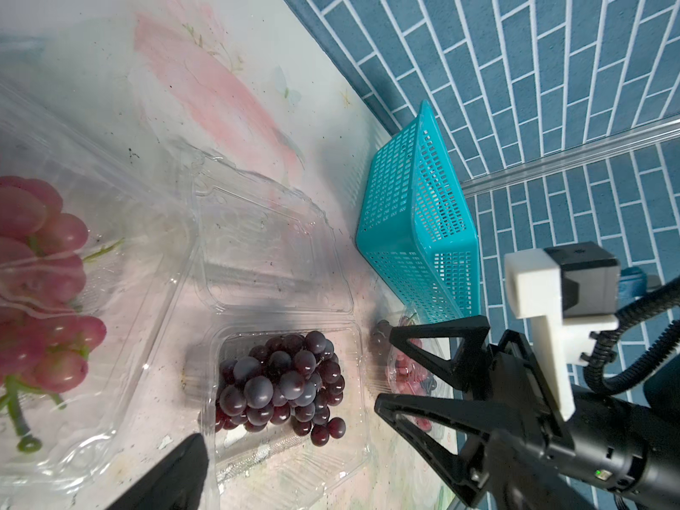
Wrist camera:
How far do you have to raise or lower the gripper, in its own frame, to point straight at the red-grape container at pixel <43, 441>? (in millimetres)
down 53 millimetres
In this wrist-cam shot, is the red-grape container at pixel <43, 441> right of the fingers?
no
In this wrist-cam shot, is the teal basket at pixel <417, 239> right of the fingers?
yes
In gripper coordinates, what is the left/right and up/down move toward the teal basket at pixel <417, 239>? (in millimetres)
right 81 millimetres, then down 32 millimetres
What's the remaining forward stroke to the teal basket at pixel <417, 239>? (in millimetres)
about 250 millimetres
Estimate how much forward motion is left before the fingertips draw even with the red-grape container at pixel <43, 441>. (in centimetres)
about 3 centimetres
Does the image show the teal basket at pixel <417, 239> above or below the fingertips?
above
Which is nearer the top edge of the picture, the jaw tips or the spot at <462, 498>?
the jaw tips
